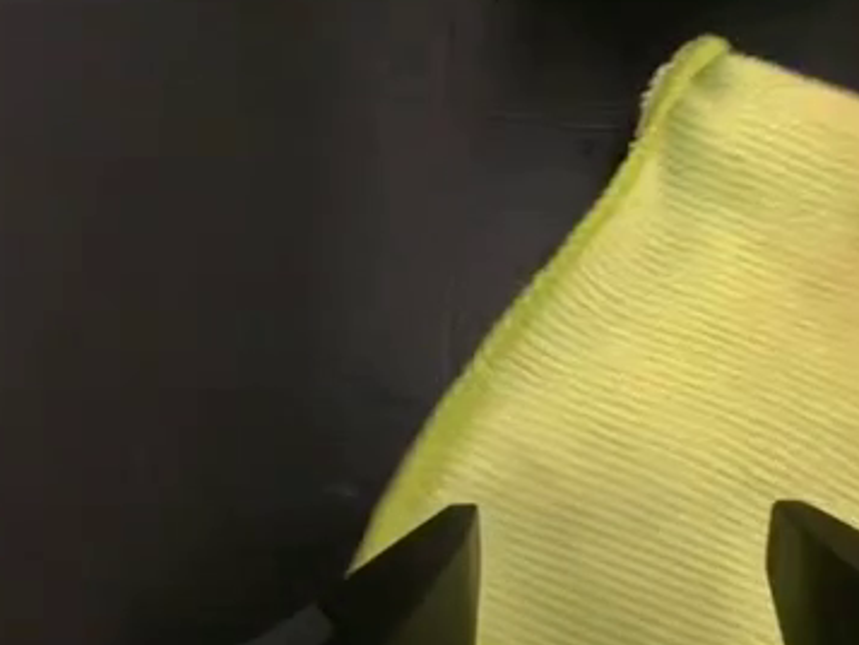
The sideways and vertical offset from the gripper's axis to the towel at 845,321 is forty-five millimetres to the right and eighteen millimetres up.
The forward distance from the fingertips along the gripper's pointing direction to the towel at 845,321 is forty-six millimetres.
